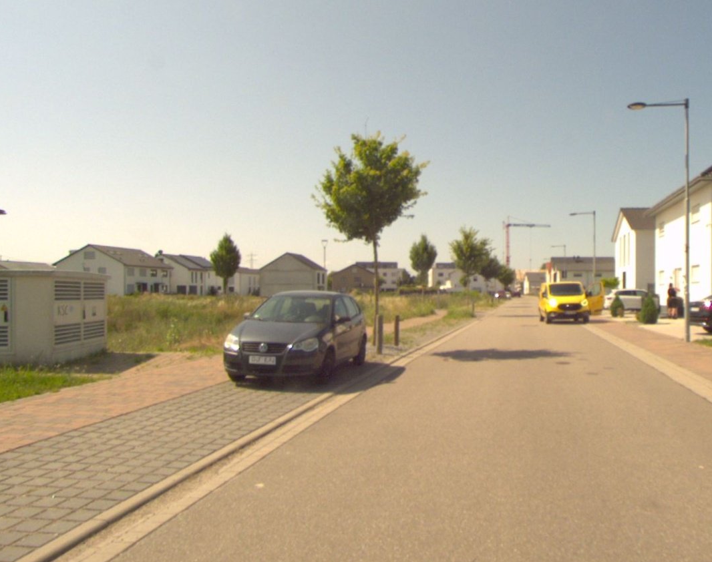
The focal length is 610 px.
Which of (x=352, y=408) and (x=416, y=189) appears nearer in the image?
(x=352, y=408)

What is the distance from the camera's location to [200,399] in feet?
30.6

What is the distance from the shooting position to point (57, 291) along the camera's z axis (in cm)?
1186

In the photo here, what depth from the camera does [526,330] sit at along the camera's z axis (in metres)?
23.6

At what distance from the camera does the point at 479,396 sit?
9.12 metres

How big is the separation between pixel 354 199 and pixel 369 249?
1536 mm

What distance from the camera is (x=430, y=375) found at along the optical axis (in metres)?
11.6

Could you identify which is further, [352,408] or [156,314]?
[156,314]

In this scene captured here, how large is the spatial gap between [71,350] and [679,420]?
10.8 m

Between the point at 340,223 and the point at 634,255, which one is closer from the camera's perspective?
the point at 340,223

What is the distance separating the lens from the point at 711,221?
22.7 meters

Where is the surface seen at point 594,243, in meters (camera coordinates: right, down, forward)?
(15.06, -2.29, 35.93)

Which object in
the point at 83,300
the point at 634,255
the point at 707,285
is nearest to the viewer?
the point at 83,300

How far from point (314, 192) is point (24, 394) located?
303 inches

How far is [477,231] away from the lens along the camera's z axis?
127ft

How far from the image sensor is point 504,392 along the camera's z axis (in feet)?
30.4

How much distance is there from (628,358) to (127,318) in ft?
98.1

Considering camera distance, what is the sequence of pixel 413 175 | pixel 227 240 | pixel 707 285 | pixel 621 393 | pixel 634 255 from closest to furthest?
pixel 621 393 < pixel 413 175 < pixel 707 285 < pixel 634 255 < pixel 227 240

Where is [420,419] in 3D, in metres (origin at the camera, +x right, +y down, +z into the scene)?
(0.91, 1.79, 7.80)

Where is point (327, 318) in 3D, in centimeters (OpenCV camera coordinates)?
(-41, 70, 1159)

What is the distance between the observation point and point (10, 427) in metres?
7.68

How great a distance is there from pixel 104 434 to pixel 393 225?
31.5ft

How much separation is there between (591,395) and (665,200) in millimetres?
22974
